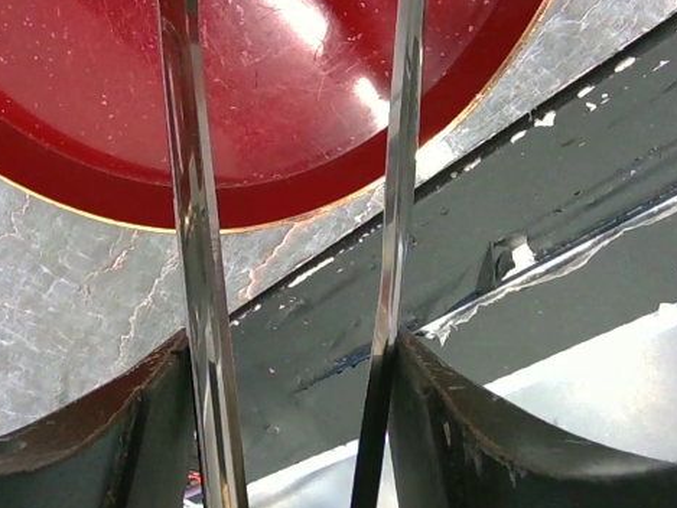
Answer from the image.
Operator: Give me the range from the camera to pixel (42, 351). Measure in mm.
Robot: 361 millimetres.
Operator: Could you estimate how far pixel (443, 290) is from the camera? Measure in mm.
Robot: 283 millimetres.
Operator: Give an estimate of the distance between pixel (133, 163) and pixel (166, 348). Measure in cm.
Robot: 16.4 centimetres.
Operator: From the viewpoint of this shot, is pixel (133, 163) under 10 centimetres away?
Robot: No.
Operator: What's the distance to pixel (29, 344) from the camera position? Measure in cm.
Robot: 35.9 centimetres.
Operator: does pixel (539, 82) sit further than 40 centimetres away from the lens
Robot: No.
